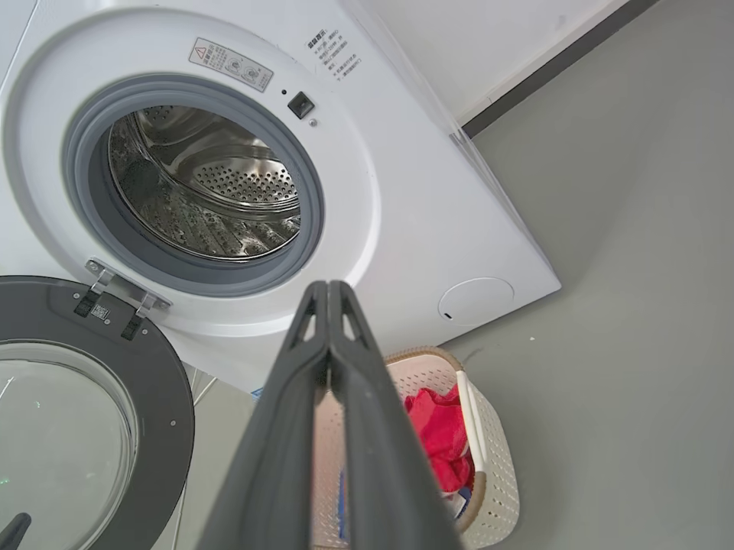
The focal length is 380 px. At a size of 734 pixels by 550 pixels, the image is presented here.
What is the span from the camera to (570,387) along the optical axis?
0.551 meters

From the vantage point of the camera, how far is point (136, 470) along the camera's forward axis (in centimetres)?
52.0

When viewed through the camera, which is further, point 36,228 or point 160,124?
point 160,124

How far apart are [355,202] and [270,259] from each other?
20.2 cm

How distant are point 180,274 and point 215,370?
23.2 cm

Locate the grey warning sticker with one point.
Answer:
(230, 64)

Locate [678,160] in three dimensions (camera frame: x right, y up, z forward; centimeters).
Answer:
(49.0, 18.2, 63.3)

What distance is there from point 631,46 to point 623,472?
2.799ft

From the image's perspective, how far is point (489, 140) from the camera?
0.991 m

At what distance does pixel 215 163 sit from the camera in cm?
83.1

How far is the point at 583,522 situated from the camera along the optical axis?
1.506 feet

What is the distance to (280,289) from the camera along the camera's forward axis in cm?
59.8

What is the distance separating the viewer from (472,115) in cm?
100.1

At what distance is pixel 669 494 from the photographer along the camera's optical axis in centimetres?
42.6

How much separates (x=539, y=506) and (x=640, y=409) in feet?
0.566

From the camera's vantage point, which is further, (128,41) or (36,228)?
(36,228)

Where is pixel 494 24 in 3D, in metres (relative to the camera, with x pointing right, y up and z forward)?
(0.284, 0.565, 0.865)

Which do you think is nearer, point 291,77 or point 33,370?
point 291,77
